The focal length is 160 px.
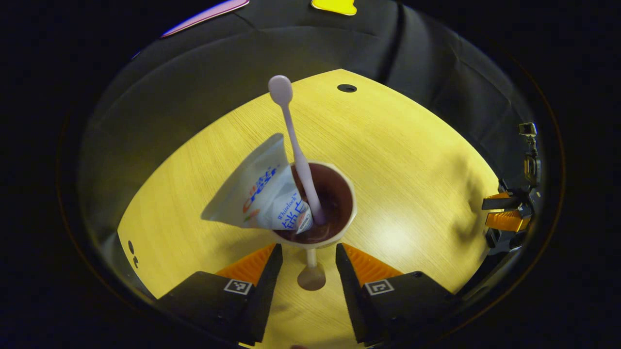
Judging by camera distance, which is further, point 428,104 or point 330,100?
point 428,104

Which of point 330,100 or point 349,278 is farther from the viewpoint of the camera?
point 330,100

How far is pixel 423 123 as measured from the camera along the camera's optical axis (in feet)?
0.969

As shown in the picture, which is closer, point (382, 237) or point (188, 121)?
point (382, 237)

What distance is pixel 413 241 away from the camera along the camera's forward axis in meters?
0.195

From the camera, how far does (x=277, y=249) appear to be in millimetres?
136

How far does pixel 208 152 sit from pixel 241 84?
0.197 meters

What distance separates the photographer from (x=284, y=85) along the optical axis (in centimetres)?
7.7

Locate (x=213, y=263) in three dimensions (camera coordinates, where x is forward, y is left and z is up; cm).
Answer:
(19.3, 16.8, -16.7)

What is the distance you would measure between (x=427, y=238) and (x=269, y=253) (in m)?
0.253

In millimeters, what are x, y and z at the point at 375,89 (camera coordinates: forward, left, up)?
(371, -202, 310)

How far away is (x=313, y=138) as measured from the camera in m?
0.294

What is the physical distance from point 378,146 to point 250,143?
0.259m

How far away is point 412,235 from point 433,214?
0.063 meters

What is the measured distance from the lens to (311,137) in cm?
29.4

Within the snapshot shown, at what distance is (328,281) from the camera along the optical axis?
0.183 metres

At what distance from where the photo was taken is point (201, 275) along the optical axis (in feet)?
0.203
